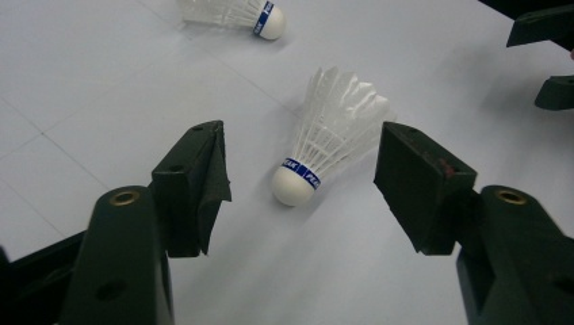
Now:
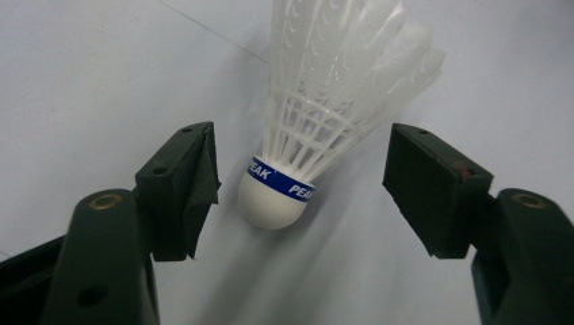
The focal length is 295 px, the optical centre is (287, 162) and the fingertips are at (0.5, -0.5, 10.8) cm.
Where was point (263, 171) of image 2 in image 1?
[292, 163]
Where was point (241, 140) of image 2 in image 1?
[275, 156]
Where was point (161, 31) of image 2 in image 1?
[234, 88]
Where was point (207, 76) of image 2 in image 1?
[259, 116]
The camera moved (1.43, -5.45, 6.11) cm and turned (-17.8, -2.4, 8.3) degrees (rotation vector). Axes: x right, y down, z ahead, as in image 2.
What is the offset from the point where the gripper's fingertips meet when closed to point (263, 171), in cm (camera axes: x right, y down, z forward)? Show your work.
Same point in image 1: (292, 163)
Lens distortion: small
Without the rotation = (292, 163) rotated by (17.8, 2.4, -8.3) degrees = (298, 67)
Disparity in y = 67 - 171 = -104 px
Pixels from centre = 67 - 162 = -95 px
Depth = (focal length × move down - pixels from centre × move ahead) / disparity = (295 × (-5.45) - (-95) × 6.11) / (-104) = (-1607.75 - (-580.45)) / (-104) = -1027.3 / (-104) = 9.9 cm
Right of the camera = (x - centre x) × depth / focal length = (263 - 287) × 9.9 / 295 = -0.8 cm
Down from the camera = (y - centre y) × depth / focal length = (171 - 162) × 9.9 / 295 = 0.3 cm
Offset = (right, down, depth) - fingertips = (-0.8, 0.3, 9.9) - (0.5, -0.5, 10.8) = (-1.3, 0.8, -0.9) cm
Would closing now pinch that exact spot? yes
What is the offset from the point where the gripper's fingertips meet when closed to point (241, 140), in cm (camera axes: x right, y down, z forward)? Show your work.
Same point in image 1: (275, 156)
Lens distortion: small
Without the rotation = (275, 156) rotated by (17.8, 2.4, -8.3) degrees = (279, 62)
Disparity in y = 62 - 140 = -78 px
Pixels from centre = 62 - 162 = -100 px
Depth = (focal length × move down - pixels from centre × move ahead) / disparity = (295 × (-5.45) - (-100) × 6.11) / (-78) = (-1607.75 - (-611)) / (-78) = -996.75 / (-78) = 12.8 cm
Right of the camera = (x - centre x) × depth / focal length = (241 - 287) × 12.8 / 295 = -2.0 cm
Down from the camera = (y - centre y) × depth / focal length = (140 - 162) × 12.8 / 295 = -1.0 cm
Offset = (right, down, depth) - fingertips = (-2.0, -1.0, 12.8) - (0.5, -0.5, 10.8) = (-2.5, -0.5, 2.0) cm
Would closing now pinch that exact spot? no
